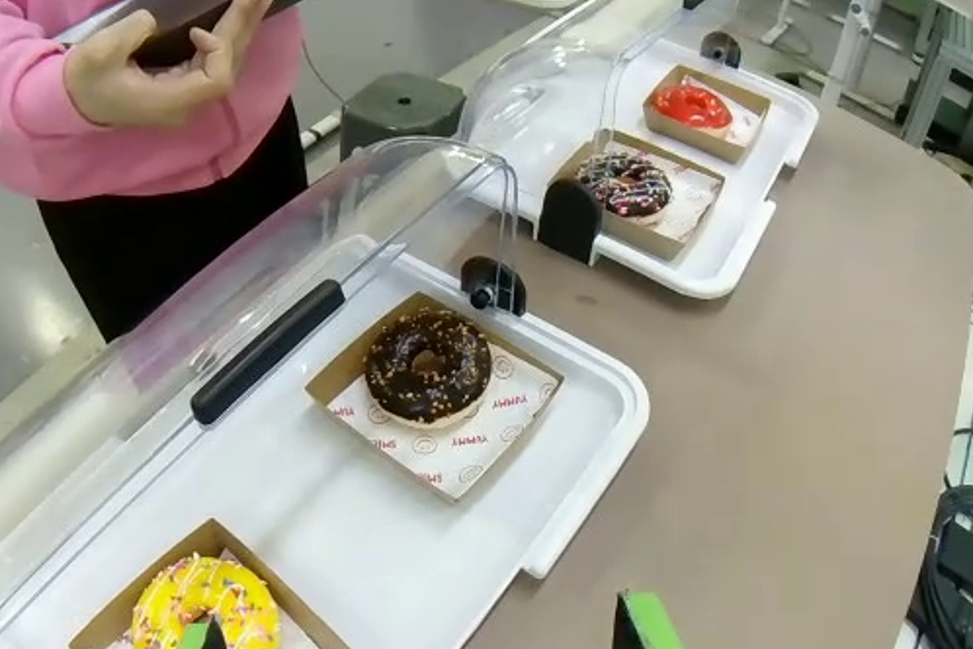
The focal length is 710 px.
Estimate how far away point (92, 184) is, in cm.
65.6
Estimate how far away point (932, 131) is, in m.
1.948
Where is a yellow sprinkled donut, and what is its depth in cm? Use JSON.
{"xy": [200, 587], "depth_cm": 41.6}
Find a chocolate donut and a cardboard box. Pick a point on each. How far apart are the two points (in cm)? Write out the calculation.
Chocolate donut: pixel (426, 366), depth: about 51.5 cm
Cardboard box: pixel (448, 460), depth: about 50.1 cm
Gap in the image plane: about 6.9 cm
Depth gap = 51.5 - 50.1 = 1.4 cm
Distance = sqrt(gap in the image plane^2 + depth gap^2) = sqrt(6.9^2 + 1.4^2) = 7.0 cm
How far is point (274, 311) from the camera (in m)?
0.332
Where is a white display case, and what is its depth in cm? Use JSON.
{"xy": [114, 474], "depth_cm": 29.6}
